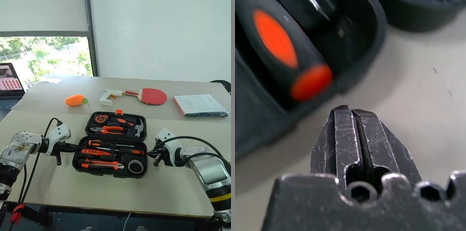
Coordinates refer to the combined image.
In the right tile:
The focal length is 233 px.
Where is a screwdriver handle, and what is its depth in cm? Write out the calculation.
Location: (285, 51)
Opposite edges: (249, 40), (289, 14)
Span in pixels = √((289 − 249)² + (40 − 14)²) = 48 px
Real span ≈ 2.3 cm
Depth = focal length × real span / span in pixels = 233 × 2.3 / 48 = 11.2 cm
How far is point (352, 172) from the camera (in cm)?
6.4
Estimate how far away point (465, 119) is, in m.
0.114
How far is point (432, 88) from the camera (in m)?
0.120
